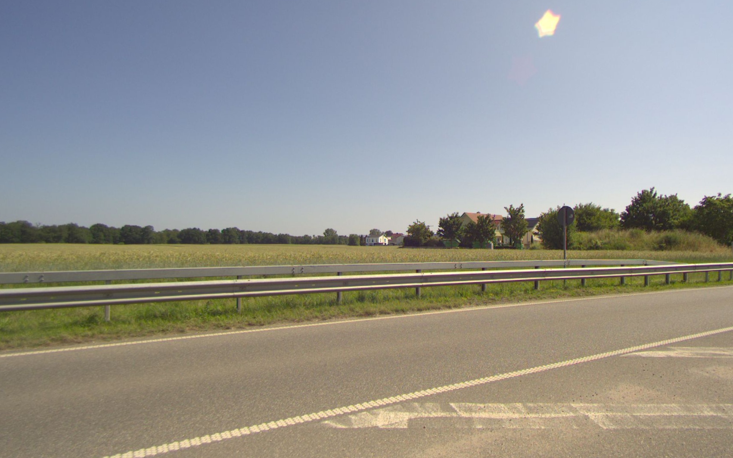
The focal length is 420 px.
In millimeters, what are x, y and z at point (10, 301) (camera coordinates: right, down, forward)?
(-4938, 976, 6145)

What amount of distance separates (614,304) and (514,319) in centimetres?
319

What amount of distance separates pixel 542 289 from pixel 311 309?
20.6 feet

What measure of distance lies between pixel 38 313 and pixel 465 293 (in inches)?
325

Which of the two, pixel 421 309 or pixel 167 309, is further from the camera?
pixel 421 309

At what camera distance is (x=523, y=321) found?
7167 mm

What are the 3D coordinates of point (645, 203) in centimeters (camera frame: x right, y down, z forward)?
(4455, -388, 6550)

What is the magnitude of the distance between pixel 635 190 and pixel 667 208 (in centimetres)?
567

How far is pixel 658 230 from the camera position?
54.9 m

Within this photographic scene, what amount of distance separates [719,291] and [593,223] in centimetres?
6992

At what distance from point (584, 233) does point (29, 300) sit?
71650 millimetres

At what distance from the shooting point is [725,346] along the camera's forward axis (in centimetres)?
561

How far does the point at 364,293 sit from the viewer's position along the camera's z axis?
9.24 meters

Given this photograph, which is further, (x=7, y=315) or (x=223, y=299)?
(x=223, y=299)

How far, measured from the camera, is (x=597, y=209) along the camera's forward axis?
74.9 meters

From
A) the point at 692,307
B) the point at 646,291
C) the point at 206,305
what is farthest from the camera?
the point at 646,291

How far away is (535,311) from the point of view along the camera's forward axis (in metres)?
8.07

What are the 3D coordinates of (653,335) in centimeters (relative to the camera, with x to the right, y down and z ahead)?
(431, 155, 615)

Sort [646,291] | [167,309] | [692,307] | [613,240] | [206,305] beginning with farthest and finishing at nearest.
[613,240]
[646,291]
[692,307]
[206,305]
[167,309]

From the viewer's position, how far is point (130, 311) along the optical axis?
7.58 m

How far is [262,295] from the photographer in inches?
340

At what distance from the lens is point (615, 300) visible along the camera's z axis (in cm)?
958

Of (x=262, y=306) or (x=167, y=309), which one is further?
(x=262, y=306)
